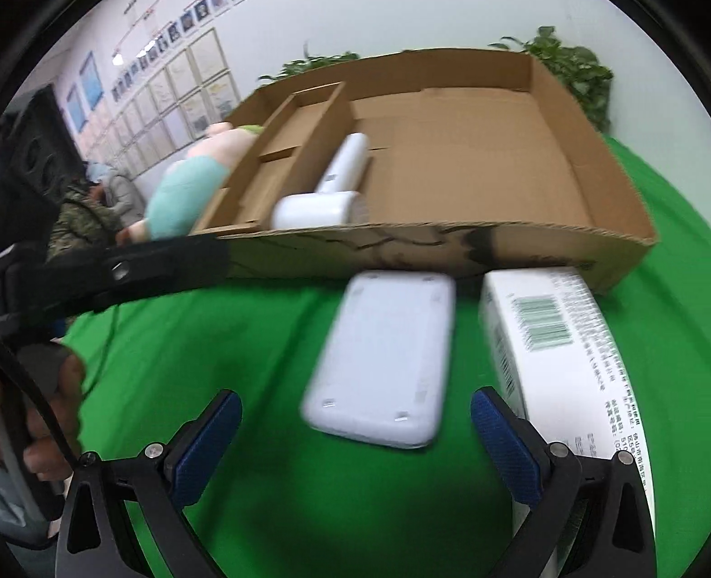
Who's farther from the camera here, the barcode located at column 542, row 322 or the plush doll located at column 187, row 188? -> plush doll
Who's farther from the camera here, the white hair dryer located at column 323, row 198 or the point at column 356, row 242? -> white hair dryer located at column 323, row 198
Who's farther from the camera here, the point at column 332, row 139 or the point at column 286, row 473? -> point at column 332, row 139
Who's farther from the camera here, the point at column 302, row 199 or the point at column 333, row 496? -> point at column 302, row 199
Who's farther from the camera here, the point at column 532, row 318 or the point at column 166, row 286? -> point at column 532, row 318
